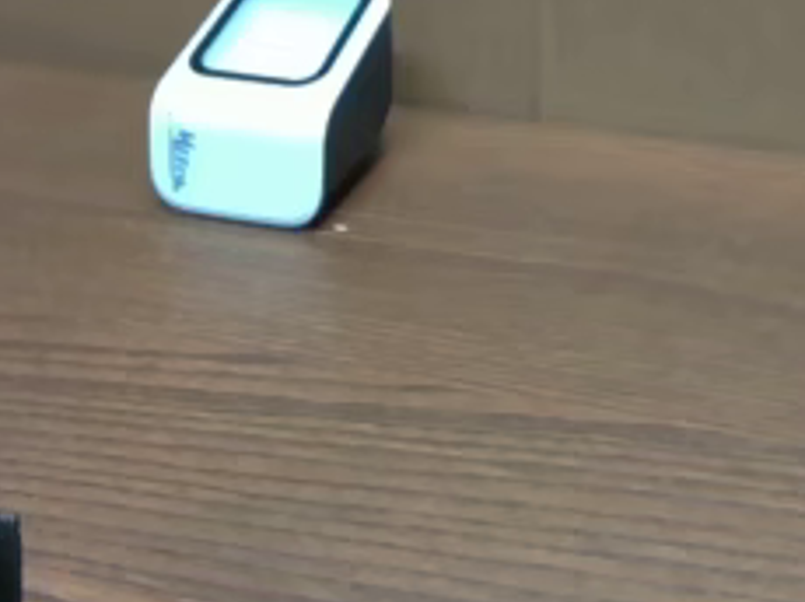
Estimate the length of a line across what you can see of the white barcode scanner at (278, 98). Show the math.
Physical size ≈ 11.4 cm
Edges: (155, 98), (390, 98)
Size in pixels = 390 - 155 = 235 px
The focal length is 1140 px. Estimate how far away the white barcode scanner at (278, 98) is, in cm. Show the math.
Distance = focal length · physical size / size in pixels = 1140 · 11.4 / 235 = 55.3 cm
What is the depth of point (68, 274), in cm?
49.0
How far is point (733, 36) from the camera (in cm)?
61.2
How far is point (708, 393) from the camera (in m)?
0.427
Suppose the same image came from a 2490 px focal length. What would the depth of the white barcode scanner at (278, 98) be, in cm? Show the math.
Distance = focal length · physical size / size in pixels = 2490 · 11.4 / 235 = 120.8 cm
